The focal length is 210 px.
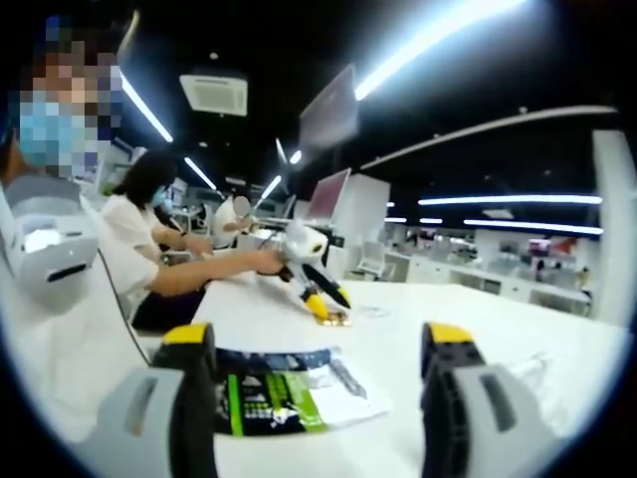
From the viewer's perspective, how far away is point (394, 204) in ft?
17.761

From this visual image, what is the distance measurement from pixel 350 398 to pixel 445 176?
4.708 meters

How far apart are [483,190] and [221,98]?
200.05 inches

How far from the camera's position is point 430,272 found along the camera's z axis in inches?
94.44

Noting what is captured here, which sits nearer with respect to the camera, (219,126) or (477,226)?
(219,126)

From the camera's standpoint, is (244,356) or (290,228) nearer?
(244,356)

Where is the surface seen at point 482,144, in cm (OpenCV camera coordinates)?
(261.1, -143.3, 227.3)

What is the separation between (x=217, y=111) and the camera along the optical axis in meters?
2.348

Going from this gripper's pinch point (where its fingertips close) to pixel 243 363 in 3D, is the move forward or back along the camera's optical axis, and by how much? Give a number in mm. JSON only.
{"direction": "forward", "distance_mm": 52}

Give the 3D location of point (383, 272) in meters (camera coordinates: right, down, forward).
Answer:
(1.053, 0.574, 3.125)

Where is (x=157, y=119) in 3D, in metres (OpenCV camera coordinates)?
(-2.879, -2.119, 2.500)

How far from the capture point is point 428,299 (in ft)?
2.044

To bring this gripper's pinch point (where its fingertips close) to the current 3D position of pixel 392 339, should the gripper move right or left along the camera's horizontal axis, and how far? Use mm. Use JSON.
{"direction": "right", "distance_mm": 117}

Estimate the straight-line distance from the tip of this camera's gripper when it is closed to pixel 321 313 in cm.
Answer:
24.3

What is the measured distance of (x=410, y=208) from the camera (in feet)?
17.206

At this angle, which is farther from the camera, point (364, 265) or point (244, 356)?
point (364, 265)

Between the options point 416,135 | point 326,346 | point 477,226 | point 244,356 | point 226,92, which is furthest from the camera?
point 477,226

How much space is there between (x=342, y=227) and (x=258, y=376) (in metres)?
4.505

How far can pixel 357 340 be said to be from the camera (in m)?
0.293

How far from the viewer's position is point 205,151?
4.123 meters

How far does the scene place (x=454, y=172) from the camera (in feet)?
11.178

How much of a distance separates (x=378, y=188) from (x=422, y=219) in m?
1.646

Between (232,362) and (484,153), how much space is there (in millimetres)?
3991

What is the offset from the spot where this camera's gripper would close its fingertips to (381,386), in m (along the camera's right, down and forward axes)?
(0.060, 0.109, 0.047)

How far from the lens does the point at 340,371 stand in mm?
196

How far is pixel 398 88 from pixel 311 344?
266.6cm

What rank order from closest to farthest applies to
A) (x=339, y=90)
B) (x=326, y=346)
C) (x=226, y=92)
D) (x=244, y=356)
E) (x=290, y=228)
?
(x=244, y=356) → (x=326, y=346) → (x=290, y=228) → (x=339, y=90) → (x=226, y=92)
